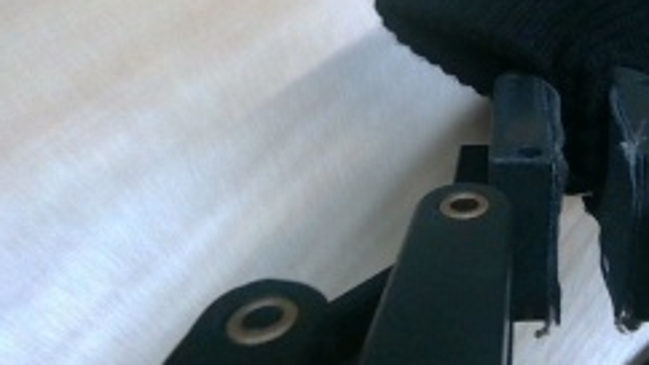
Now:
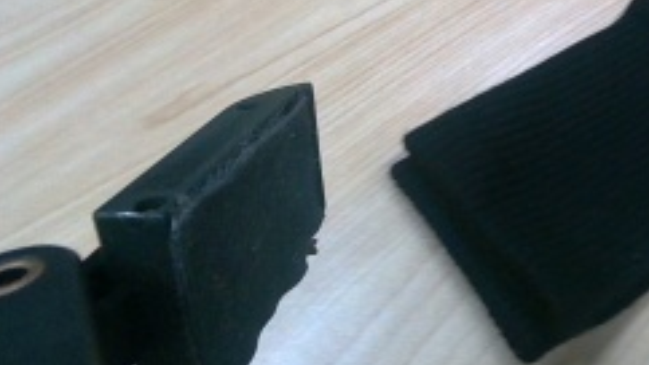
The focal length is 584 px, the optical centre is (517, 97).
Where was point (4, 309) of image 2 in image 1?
on the gripper
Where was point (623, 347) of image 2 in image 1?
hidden
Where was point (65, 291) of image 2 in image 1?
on the gripper
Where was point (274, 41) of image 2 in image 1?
out of view
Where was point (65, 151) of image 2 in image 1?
out of view
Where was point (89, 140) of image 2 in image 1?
out of view
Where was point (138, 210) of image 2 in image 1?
on the gripper
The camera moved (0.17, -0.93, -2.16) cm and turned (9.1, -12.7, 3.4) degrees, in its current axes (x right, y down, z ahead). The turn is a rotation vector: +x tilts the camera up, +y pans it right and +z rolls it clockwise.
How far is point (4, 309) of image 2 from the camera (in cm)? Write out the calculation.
Match in image 1: it moves with the camera, so can't triangulate
Depth ≈ 5.6 cm
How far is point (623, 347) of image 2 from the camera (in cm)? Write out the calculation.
Match in image 1: hidden, so can't triangulate
Depth ≈ 15.2 cm
